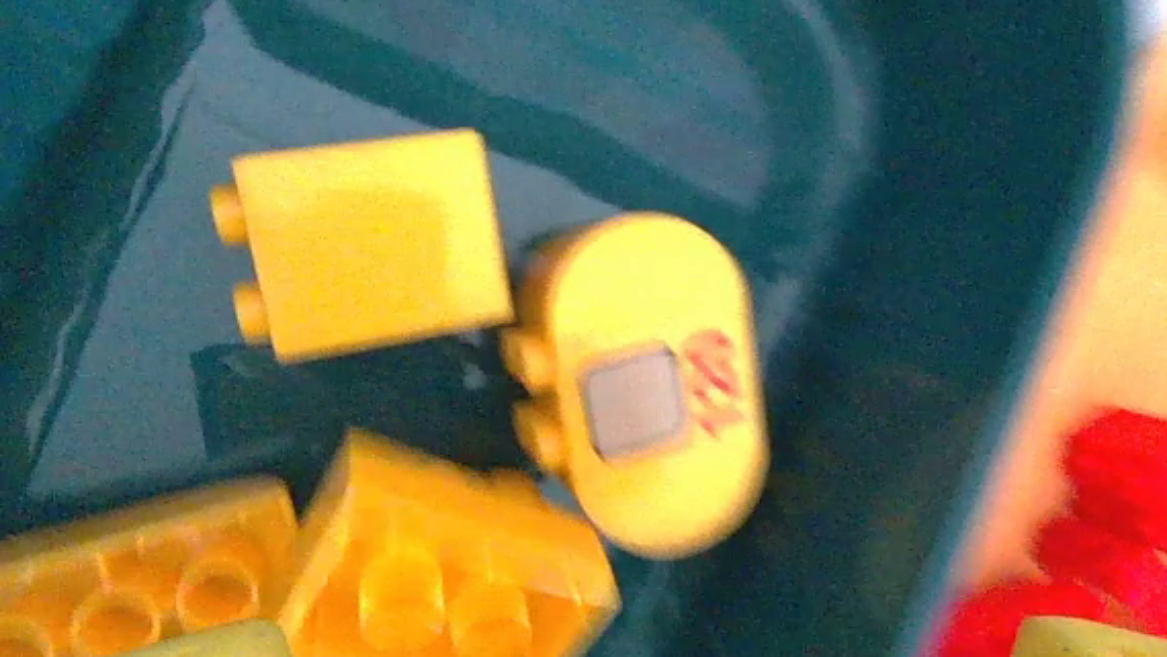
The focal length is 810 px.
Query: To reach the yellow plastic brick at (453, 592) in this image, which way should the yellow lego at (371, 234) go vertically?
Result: down
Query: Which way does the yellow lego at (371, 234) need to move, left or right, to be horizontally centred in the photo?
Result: right
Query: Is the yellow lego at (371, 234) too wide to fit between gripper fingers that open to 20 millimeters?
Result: Yes.
